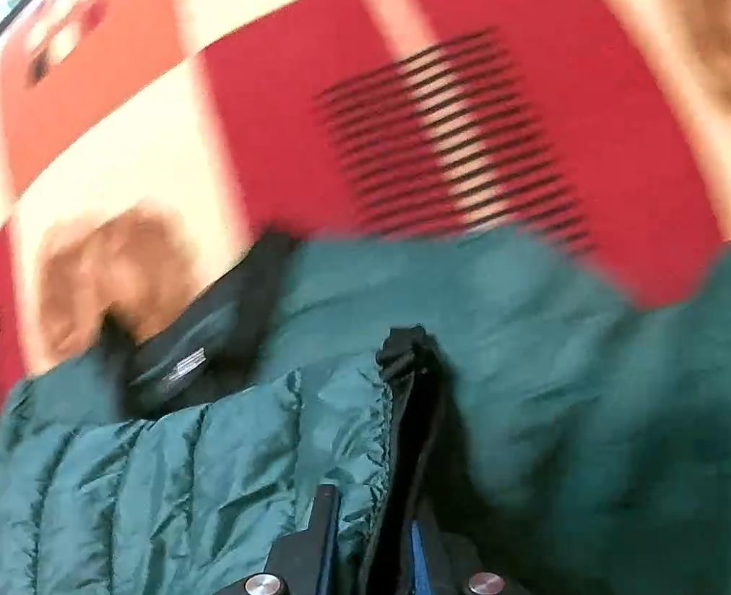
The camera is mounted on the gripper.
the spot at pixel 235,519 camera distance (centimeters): 14.0
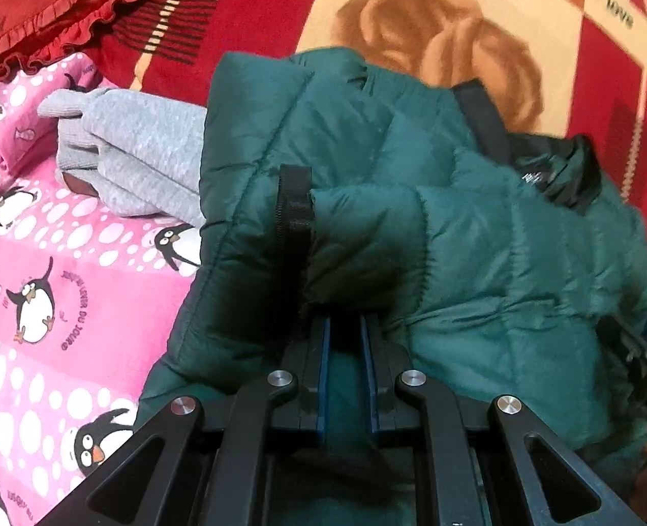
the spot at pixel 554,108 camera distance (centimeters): 21.8
